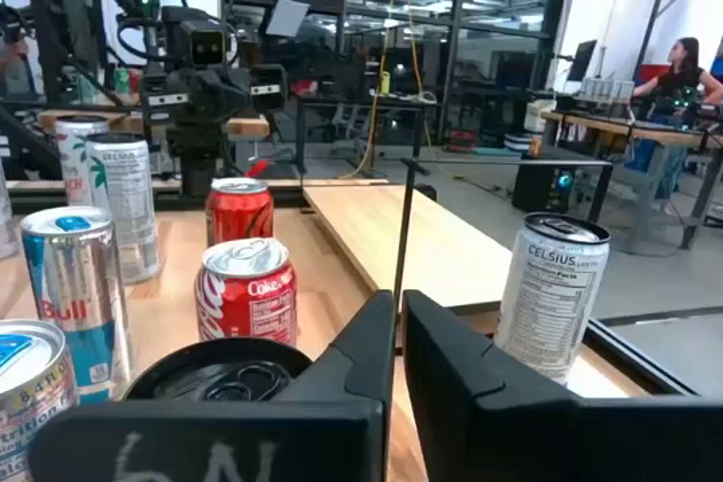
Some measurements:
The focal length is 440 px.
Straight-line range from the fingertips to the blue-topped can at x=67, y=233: 9.8 in.
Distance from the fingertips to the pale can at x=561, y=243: 7.3 in.
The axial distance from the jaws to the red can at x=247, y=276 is 5.4 in.
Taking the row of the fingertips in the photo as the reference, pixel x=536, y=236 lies above it.
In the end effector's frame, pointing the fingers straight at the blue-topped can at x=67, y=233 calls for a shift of 7.6 in to the left and 1.4 in down.
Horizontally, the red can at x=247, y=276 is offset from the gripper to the left.
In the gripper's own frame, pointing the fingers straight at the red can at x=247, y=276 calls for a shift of 3.2 in to the left and 2.2 in down.
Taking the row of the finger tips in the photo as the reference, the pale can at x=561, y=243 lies above it.
